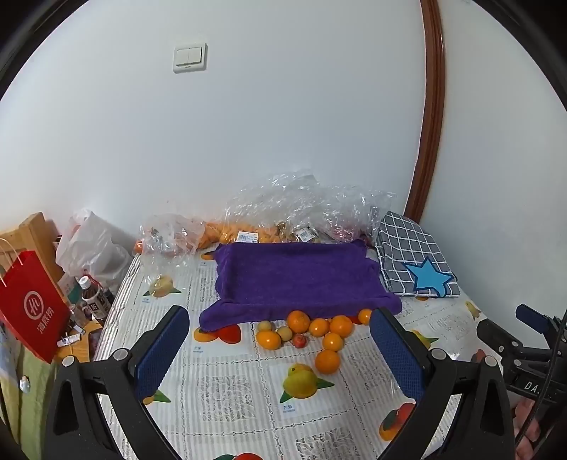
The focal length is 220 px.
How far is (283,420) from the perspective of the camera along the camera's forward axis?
227 millimetres

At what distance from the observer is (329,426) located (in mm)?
218

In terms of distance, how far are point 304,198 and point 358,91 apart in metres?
0.390

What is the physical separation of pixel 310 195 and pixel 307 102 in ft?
0.919

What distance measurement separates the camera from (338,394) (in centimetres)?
26.4

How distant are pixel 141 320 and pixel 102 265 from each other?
0.286m

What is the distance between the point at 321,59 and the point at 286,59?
0.102 metres

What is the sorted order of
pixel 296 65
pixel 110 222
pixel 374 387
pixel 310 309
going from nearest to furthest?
pixel 374 387 < pixel 310 309 < pixel 296 65 < pixel 110 222

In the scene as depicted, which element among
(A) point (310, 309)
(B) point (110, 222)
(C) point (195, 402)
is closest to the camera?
(C) point (195, 402)

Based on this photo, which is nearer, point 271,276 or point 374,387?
point 374,387

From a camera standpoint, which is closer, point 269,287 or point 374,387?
point 374,387

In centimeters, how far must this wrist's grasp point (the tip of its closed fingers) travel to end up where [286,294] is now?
31.8

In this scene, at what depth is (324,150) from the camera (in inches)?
23.96

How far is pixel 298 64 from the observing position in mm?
452

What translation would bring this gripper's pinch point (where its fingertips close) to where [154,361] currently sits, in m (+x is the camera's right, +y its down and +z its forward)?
(-0.051, 0.012, -0.063)

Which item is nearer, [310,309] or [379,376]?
[379,376]

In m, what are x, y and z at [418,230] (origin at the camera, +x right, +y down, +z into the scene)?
(0.454, -0.046, 0.620)

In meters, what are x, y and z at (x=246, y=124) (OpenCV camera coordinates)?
(-0.094, -0.329, 0.526)

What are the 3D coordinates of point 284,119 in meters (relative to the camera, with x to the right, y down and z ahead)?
(0.008, -0.349, 0.538)

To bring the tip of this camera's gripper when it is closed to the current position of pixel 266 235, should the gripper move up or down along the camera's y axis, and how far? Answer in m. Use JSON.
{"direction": "up", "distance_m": 0.059}

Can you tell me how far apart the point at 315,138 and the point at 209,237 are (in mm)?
418

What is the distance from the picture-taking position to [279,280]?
1.571 feet

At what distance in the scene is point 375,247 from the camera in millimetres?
571

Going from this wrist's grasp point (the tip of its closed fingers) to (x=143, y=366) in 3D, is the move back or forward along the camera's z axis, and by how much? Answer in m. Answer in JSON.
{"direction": "back", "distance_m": 0.071}

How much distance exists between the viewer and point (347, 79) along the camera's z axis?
49.3cm

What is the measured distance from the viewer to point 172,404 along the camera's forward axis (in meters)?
0.222

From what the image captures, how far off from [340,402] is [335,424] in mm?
38
